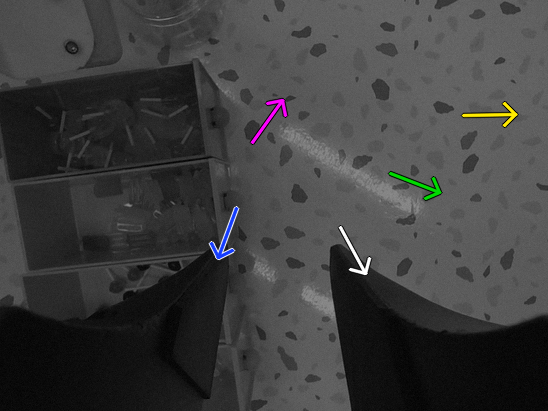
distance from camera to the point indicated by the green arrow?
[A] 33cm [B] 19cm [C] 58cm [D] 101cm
[A] 33cm
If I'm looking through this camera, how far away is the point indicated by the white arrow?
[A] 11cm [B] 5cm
[A] 11cm
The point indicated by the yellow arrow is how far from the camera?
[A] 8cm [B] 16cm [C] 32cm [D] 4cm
[C] 32cm
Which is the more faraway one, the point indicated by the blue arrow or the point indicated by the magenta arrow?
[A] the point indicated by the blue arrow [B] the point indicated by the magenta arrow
[B] the point indicated by the magenta arrow
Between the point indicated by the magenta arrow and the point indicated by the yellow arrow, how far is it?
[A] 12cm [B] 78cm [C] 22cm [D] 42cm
[C] 22cm
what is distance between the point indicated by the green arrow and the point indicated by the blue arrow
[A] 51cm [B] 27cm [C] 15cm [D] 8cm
[B] 27cm
